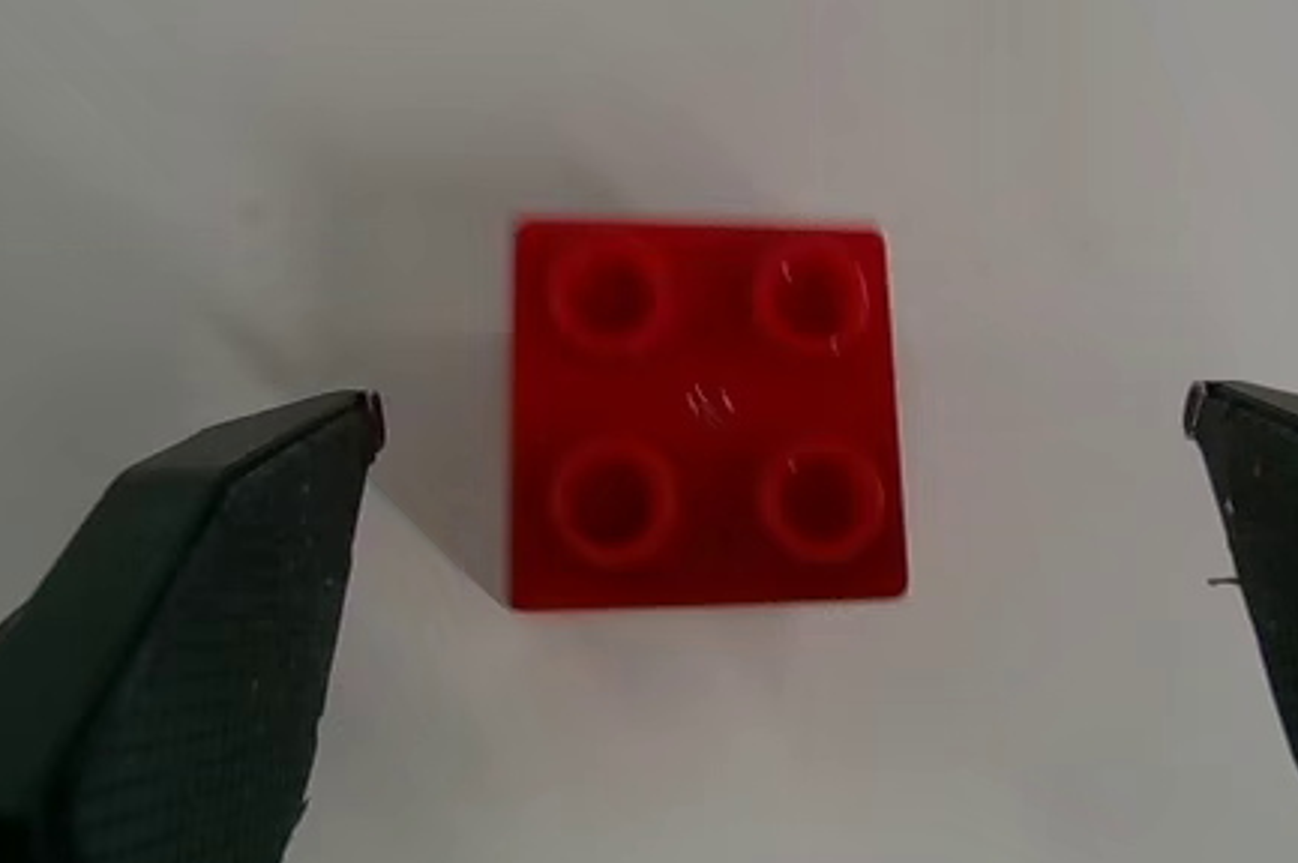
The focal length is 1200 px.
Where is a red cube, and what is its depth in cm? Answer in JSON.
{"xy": [705, 412], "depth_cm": 9.9}
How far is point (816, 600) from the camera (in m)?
0.097
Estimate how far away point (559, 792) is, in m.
0.110
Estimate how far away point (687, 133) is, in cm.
13.6
